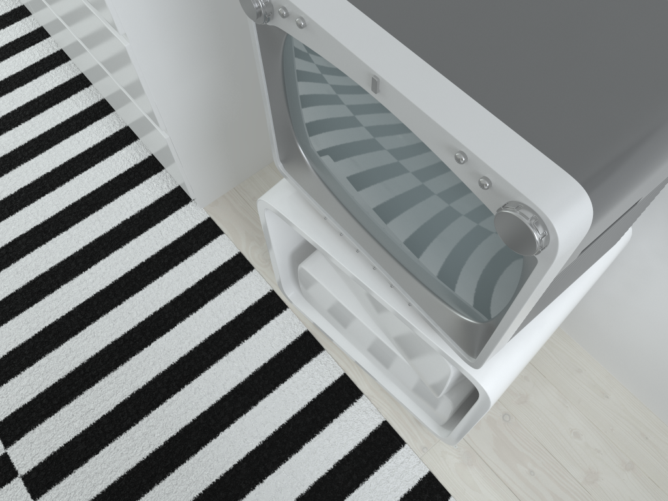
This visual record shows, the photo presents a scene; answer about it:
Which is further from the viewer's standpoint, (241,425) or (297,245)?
(241,425)

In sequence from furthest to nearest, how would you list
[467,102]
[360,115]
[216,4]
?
[216,4], [360,115], [467,102]

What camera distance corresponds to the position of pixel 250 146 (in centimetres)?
139

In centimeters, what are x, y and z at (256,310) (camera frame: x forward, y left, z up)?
(130, 17, -13)

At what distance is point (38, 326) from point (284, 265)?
61 centimetres

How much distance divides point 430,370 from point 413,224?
32 cm

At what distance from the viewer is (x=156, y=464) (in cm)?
115

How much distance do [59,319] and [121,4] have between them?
0.73 metres

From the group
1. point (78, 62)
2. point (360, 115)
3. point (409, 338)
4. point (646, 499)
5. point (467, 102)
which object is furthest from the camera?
point (78, 62)

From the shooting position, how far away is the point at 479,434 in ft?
3.83

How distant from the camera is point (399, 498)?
111 cm

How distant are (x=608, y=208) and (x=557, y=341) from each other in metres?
0.87

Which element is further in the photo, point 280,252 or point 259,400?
point 259,400

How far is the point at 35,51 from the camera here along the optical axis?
170 cm

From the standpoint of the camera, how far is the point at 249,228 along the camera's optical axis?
4.61ft

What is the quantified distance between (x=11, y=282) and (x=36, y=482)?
47 centimetres

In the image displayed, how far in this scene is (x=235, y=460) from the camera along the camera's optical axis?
1.15 meters

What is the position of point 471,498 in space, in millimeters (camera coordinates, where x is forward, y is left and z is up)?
(1111, -265, -475)

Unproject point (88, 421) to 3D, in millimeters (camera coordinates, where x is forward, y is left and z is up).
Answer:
(1196, 508, -353)

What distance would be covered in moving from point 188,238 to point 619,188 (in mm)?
1105

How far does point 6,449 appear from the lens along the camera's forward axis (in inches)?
46.2

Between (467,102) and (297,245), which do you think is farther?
(297,245)

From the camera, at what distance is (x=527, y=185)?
1.41 ft
